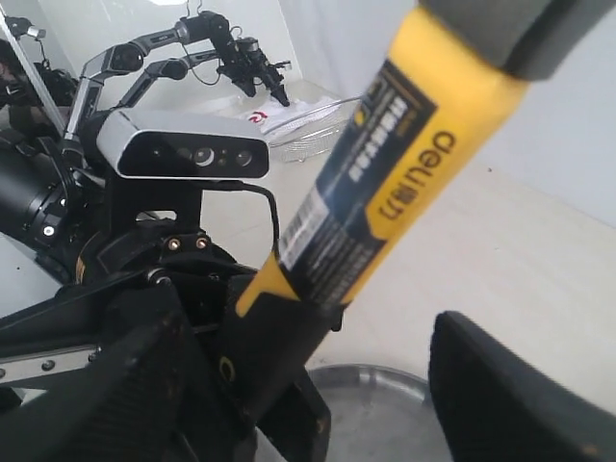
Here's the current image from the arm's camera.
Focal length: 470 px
Let me check the distance from the spot at pixel (198, 422) to the spot at pixel (204, 390). (Unit: cm) Tell me briefly. -> About 0.9 cm.
How far back from the lens is the spot at pixel (417, 205)? (Unit: cm) Tell me briefly. -> Roughly 10.4 cm.
Give a pixel on the yellow-and-black handle, and its distance along the optical axis in cm. -> (385, 202), 10.3 cm
